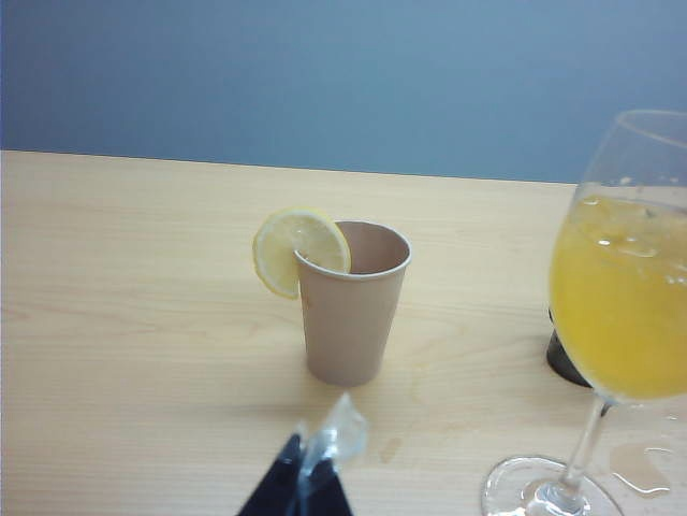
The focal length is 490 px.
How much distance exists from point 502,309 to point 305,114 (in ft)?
1.34

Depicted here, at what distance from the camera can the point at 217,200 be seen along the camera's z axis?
23.16 inches

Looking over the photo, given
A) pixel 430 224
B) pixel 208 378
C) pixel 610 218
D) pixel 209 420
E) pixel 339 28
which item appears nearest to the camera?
pixel 610 218

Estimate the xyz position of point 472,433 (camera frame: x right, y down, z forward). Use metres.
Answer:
(0.074, 0.107, 0.301)

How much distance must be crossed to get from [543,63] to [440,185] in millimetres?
207

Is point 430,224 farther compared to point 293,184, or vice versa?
point 293,184

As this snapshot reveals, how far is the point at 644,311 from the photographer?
16.5 cm

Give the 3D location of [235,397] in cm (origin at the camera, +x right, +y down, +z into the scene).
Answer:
(-7.5, 8.9, 31.4)

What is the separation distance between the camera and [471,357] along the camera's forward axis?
1.197 ft

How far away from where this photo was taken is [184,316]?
38.4 centimetres

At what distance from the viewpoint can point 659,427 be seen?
317mm

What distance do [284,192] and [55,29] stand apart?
35.8 centimetres

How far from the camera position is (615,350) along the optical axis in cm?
17.7

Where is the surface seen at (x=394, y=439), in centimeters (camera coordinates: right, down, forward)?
(2.5, 10.8, 29.4)

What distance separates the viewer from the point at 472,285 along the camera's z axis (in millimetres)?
458

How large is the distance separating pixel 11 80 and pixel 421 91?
549 mm

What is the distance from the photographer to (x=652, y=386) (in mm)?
176

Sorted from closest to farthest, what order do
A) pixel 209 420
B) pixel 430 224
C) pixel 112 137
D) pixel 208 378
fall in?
1. pixel 209 420
2. pixel 208 378
3. pixel 430 224
4. pixel 112 137

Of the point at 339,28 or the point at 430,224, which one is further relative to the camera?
the point at 339,28

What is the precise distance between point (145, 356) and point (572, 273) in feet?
0.93

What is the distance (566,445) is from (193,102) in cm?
60.6

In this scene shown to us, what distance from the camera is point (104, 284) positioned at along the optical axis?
41.6cm

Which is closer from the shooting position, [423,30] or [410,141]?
[423,30]
